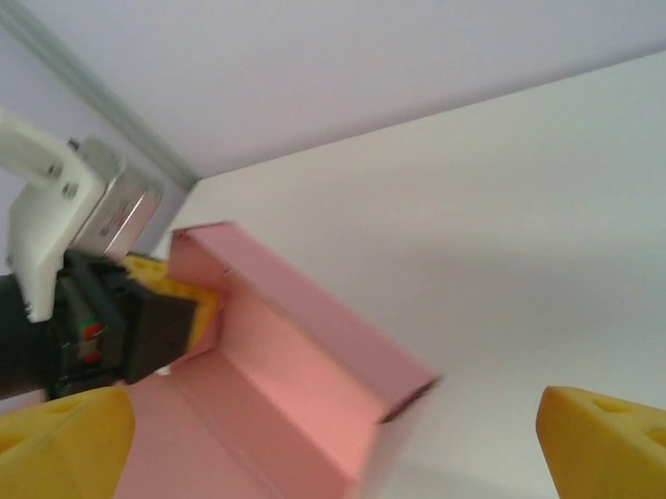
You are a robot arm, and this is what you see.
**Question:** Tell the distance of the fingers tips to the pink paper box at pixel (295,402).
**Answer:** The pink paper box at pixel (295,402) is 18.0 cm away.

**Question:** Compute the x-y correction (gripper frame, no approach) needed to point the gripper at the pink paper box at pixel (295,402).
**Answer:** To center the pink paper box at pixel (295,402) on the tool axis, the gripper moves 2.7 cm to the left and 13.0 cm down.

